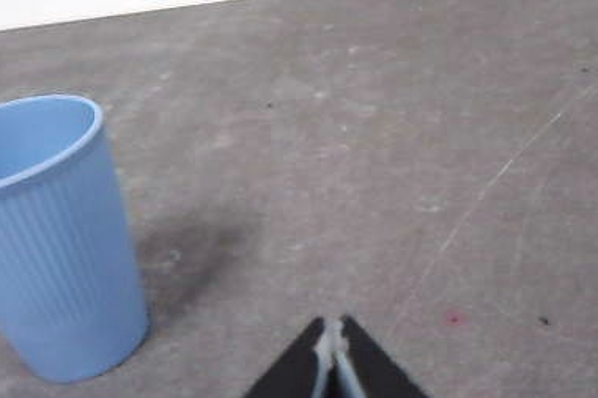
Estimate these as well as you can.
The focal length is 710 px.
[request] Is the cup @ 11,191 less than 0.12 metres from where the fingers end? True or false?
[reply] false
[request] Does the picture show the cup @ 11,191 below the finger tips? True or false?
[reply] false
